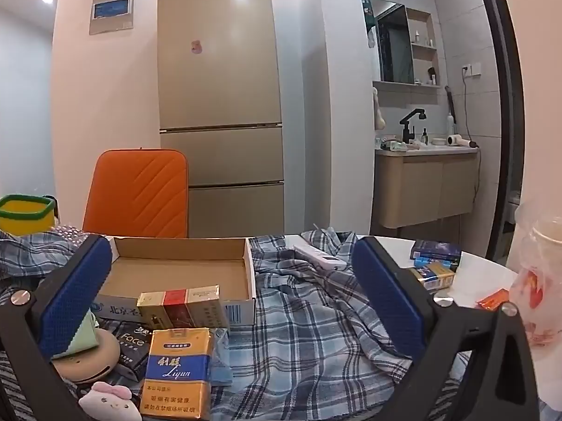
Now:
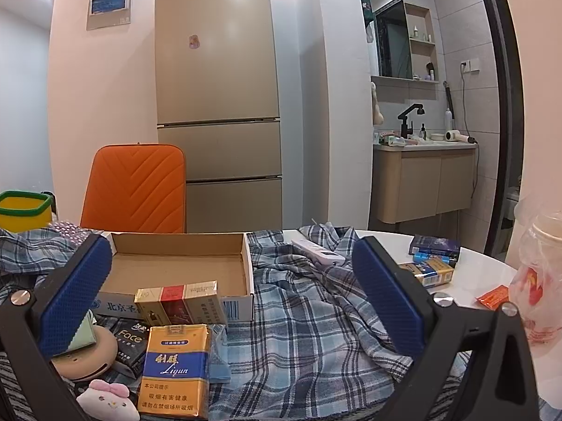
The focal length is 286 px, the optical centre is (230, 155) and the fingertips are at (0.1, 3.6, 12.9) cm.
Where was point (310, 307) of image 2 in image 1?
[311, 311]
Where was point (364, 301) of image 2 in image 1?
[365, 305]
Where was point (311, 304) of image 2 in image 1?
[313, 308]
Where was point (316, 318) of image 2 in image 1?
[317, 322]
